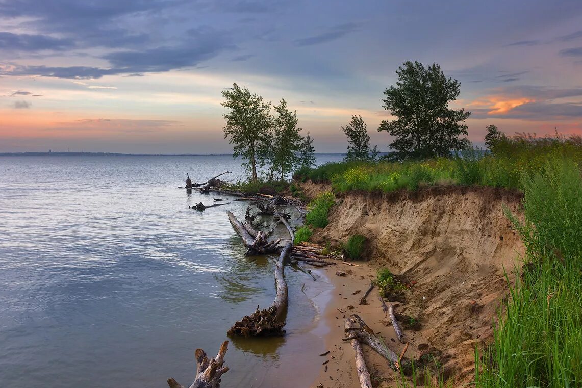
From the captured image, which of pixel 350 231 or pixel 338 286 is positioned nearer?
pixel 338 286

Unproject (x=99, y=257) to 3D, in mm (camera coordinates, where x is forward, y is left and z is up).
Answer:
(19299, 9471, -3121)

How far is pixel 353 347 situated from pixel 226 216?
25036 millimetres

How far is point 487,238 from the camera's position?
448 inches

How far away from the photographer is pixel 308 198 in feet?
133

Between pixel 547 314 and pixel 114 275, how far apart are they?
15602mm

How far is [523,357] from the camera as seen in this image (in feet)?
18.1

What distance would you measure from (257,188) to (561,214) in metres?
43.9

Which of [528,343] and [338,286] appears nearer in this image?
[528,343]

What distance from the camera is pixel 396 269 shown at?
15196mm

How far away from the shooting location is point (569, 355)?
510cm

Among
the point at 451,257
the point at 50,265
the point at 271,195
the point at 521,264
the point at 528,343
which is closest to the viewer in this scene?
the point at 528,343

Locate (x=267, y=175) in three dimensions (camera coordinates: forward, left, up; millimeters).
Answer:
(56078, 3430, 2697)

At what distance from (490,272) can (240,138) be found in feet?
153

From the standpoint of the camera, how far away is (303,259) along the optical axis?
18.6 metres

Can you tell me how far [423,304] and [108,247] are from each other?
55.8 ft

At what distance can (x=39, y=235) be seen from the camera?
24.5 metres

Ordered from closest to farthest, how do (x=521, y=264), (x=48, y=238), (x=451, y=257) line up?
(x=521, y=264), (x=451, y=257), (x=48, y=238)

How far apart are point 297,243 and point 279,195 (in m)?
25.8

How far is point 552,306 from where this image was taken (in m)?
6.19

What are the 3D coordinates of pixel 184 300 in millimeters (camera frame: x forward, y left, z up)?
(13777, 3747, -3726)

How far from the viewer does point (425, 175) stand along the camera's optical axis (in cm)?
1637

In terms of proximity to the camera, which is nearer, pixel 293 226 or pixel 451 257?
pixel 451 257
